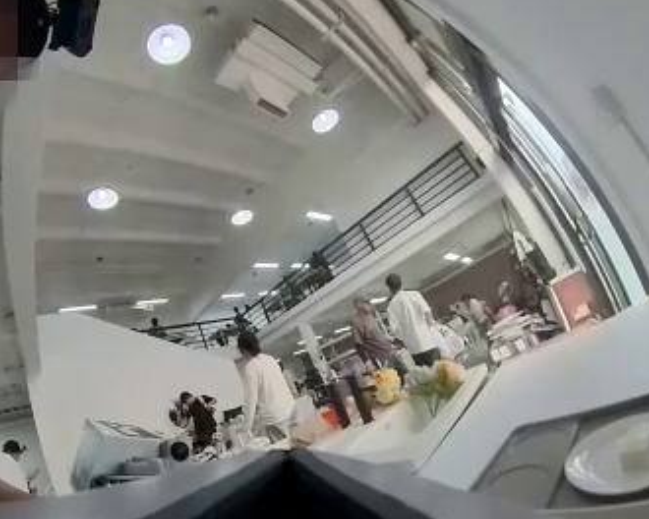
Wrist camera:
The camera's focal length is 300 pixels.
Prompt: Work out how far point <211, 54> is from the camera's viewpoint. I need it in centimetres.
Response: Approximately 346.5 centimetres.

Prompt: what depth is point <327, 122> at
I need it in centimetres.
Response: About 515.9 centimetres.

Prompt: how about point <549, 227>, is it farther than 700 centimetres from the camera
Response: No

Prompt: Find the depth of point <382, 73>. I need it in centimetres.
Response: It's roughly 441.2 centimetres from the lens.

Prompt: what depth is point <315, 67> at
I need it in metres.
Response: 4.255 metres from the camera.

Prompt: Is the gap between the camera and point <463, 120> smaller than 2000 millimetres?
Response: No

